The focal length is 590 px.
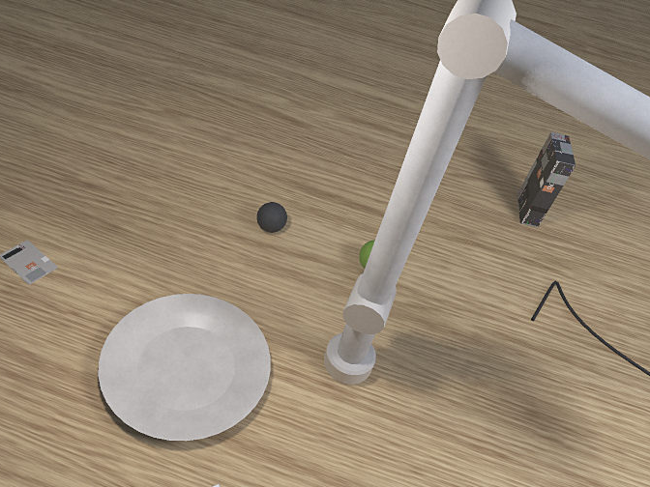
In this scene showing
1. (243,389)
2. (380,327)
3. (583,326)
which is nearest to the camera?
(380,327)

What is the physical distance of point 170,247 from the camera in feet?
3.422

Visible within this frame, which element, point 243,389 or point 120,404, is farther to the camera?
point 243,389

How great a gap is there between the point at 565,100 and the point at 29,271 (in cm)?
83.4

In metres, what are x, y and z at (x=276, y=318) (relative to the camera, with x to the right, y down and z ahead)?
(-0.081, 0.124, 0.979)

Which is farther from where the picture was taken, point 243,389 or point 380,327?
point 243,389

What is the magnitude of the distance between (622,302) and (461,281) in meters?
0.312

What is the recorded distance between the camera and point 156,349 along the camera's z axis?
0.896 m

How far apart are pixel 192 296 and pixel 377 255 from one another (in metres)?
0.362

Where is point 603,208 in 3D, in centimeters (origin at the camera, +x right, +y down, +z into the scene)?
(61.3, -7.8, 133.4)

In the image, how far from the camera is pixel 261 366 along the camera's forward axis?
2.926 ft

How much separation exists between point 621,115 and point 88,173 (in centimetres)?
94.1

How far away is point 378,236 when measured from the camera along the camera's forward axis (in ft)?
2.383

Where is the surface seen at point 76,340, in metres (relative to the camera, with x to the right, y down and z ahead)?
(-0.376, 0.147, 0.886)

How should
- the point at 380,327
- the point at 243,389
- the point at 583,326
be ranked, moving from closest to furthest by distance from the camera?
the point at 380,327 < the point at 243,389 < the point at 583,326

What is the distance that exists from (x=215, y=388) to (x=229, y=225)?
34.3 cm

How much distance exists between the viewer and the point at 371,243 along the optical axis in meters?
1.058

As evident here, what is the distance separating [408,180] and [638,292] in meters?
0.752

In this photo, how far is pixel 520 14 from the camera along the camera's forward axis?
1.982 metres

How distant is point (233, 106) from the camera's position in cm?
136.5

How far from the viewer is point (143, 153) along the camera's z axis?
1203mm

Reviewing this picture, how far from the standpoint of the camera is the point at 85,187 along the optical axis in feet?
3.635
